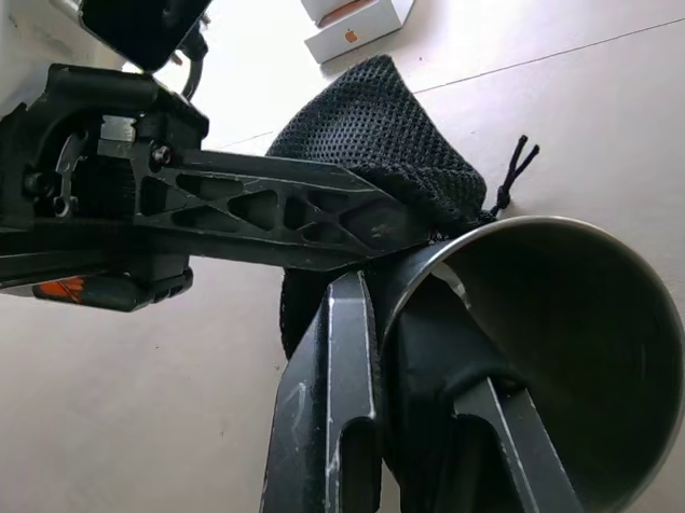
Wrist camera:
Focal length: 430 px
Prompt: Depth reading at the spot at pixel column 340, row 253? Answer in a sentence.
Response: The spot at pixel column 340, row 253 sits about 10.0 cm away.

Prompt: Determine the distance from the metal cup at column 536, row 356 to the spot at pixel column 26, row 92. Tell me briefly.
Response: About 14.6 cm.

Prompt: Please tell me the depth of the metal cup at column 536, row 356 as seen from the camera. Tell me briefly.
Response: Maybe 11.1 cm.

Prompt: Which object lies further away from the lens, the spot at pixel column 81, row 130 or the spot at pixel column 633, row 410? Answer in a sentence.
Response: The spot at pixel column 81, row 130 sits farther back.

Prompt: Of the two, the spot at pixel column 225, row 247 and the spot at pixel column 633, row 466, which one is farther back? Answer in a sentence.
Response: That's the spot at pixel column 225, row 247.

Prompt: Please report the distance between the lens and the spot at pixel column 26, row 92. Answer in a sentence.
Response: It's 10.4 cm away.

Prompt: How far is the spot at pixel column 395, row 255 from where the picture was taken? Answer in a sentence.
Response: The depth is 9.7 cm.

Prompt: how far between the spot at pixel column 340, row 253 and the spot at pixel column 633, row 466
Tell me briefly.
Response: Around 7.0 cm, point to point.

